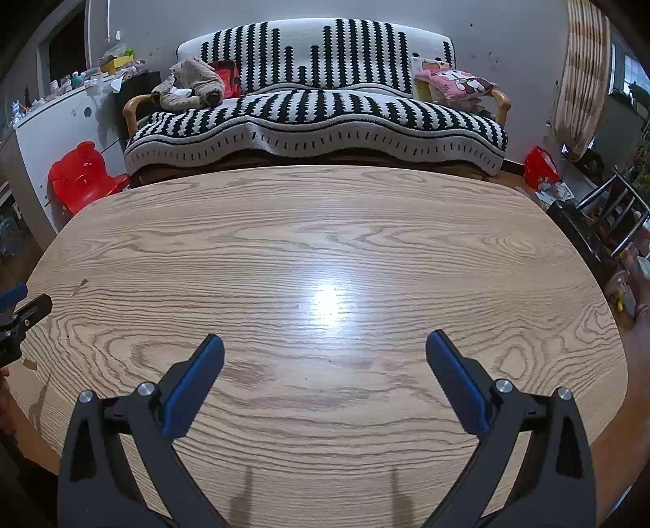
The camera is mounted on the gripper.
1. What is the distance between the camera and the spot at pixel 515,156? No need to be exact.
1.48m
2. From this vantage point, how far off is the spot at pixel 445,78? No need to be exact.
0.80m
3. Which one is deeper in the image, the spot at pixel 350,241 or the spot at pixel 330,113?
The spot at pixel 330,113
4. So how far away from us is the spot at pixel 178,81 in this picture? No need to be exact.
0.82m
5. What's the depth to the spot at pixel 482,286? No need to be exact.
0.25m
